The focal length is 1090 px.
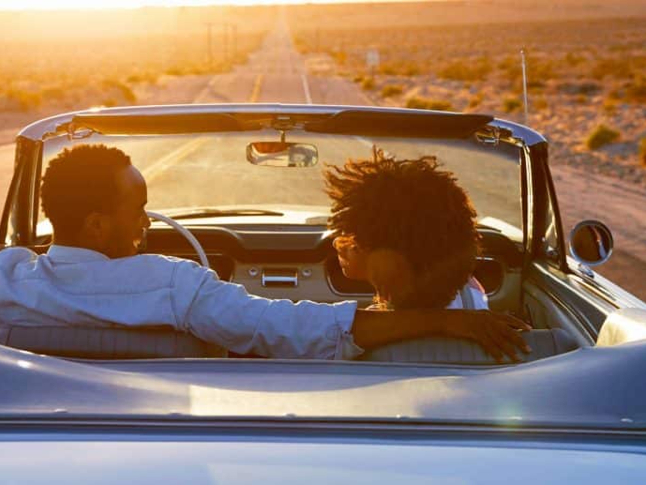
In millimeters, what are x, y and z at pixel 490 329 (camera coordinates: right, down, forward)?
(396, 206, 2575)

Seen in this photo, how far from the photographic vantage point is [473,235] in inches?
109

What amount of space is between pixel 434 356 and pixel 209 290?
56cm

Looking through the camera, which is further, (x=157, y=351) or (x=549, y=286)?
(x=549, y=286)

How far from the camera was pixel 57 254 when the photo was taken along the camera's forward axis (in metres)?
2.69

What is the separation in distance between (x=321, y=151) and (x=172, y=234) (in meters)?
13.9

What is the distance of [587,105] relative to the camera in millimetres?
39710

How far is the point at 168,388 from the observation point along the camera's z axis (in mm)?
1969

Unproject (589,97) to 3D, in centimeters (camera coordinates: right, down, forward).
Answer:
(1082, -591, 4453)

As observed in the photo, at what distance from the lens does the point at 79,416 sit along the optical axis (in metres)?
1.79

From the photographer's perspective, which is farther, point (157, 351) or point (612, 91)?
point (612, 91)

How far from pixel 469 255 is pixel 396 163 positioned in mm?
296

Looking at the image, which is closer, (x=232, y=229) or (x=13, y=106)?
(x=232, y=229)

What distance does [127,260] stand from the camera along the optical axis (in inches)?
103

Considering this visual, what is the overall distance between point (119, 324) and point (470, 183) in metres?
14.2

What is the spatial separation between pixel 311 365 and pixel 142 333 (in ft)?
1.79

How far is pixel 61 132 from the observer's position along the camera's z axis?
12.4ft

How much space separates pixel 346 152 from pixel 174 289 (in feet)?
53.1

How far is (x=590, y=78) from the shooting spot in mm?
57349

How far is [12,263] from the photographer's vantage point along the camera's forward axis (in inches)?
112

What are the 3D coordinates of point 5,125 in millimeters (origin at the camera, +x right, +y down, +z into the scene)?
(-9425, -3476, 31952)

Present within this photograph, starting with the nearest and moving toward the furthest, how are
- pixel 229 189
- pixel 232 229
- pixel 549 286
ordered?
pixel 549 286
pixel 232 229
pixel 229 189

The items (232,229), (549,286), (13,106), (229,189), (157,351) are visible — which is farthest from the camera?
(13,106)
